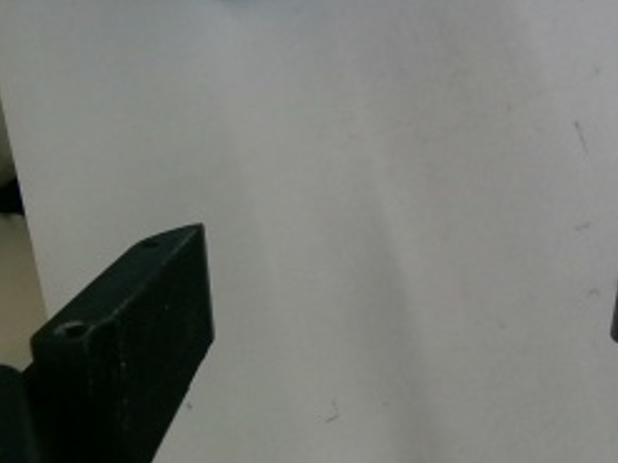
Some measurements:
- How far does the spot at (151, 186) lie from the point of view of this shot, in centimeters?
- 23.8 cm.
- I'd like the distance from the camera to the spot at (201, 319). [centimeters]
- 9.8 cm.
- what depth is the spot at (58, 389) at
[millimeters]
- 70 mm.
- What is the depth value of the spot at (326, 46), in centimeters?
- 24.1 cm.
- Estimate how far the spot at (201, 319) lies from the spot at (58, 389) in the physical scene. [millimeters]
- 31 mm.
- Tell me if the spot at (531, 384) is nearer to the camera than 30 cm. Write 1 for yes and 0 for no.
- 1
